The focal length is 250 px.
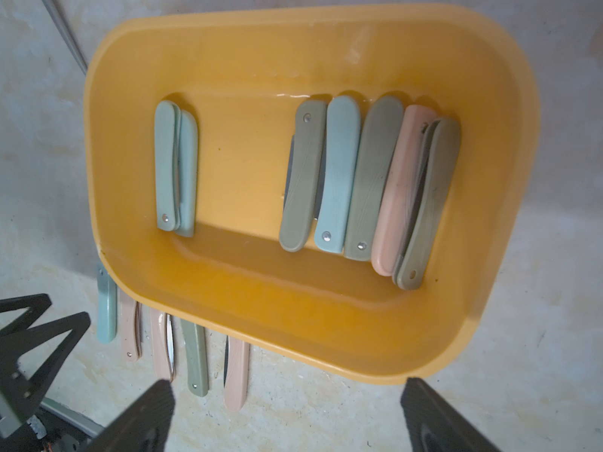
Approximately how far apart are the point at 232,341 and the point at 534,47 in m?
0.287

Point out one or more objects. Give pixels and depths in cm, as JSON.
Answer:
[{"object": "lone teal knife", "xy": [173, 168], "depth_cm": 20.2}]

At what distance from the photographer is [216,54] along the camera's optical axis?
15.9 centimetres

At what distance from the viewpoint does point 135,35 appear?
14.8 centimetres

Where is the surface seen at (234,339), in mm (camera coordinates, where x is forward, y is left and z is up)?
(235, 64, -101)

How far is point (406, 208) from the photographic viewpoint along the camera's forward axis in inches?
6.39

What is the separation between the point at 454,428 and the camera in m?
0.067

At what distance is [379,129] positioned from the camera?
162 millimetres

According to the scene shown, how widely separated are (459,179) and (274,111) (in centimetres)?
13.0

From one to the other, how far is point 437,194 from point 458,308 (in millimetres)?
62

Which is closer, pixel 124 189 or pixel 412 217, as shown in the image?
pixel 412 217

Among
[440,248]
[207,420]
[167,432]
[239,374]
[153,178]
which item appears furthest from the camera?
[207,420]

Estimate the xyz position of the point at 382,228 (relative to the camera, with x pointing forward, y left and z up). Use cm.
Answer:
(16.7, -5.2, -0.2)

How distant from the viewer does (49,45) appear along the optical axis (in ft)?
0.834

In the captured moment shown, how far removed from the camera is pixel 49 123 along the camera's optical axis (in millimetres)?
274

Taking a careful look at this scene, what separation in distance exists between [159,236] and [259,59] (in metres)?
0.152

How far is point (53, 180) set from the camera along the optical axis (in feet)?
0.945

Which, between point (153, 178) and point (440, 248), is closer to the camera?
point (440, 248)
